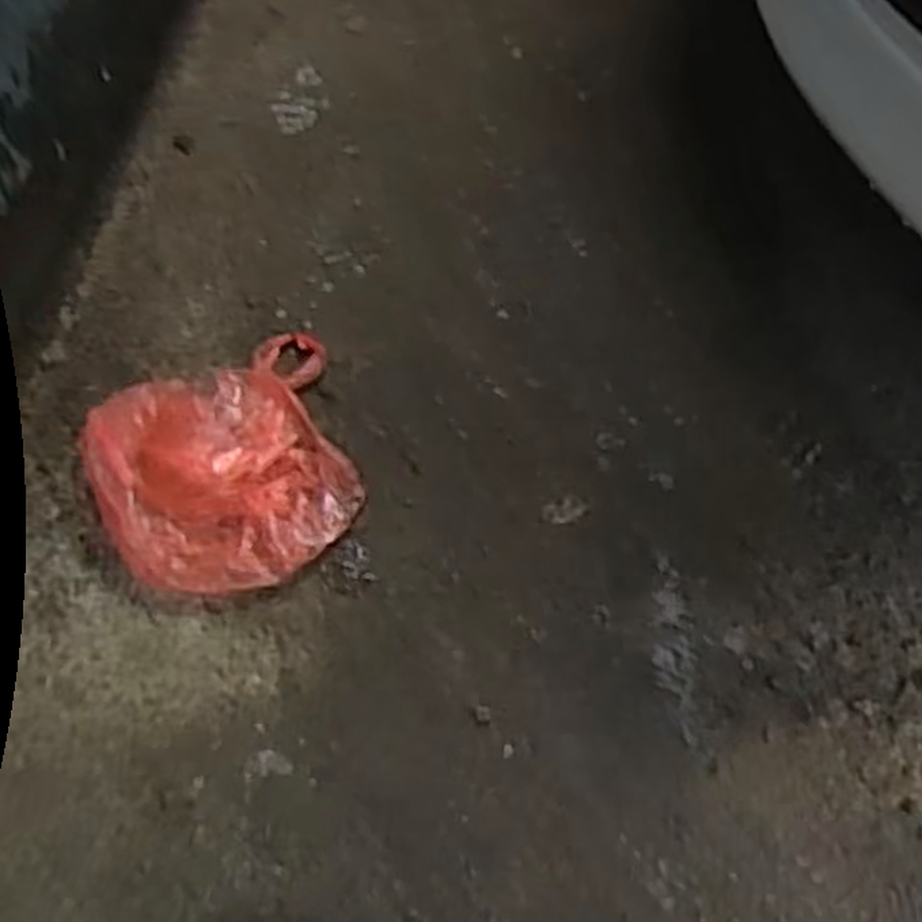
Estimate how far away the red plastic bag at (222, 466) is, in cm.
61.6
